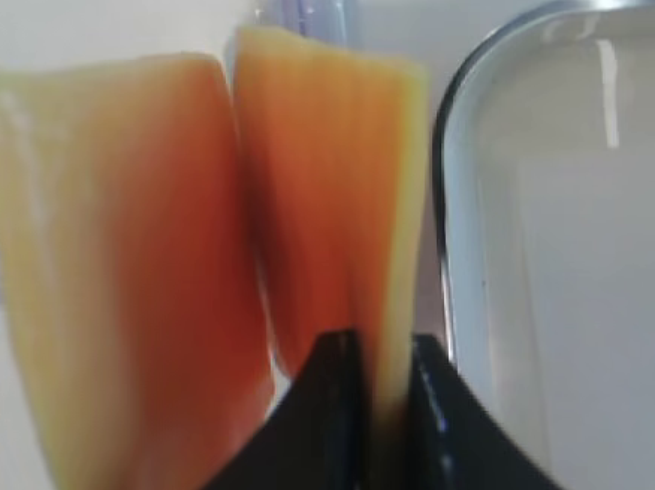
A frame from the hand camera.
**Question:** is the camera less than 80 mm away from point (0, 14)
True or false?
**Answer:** False

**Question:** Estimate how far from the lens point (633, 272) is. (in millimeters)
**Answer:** Close to 176 mm.

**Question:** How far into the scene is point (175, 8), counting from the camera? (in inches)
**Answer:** Approximately 6.5 in.

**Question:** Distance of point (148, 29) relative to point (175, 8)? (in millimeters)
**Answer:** Estimated: 8 mm.

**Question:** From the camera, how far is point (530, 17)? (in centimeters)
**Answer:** Maybe 15.4 cm.

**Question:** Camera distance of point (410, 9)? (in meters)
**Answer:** Maybe 0.160 m.

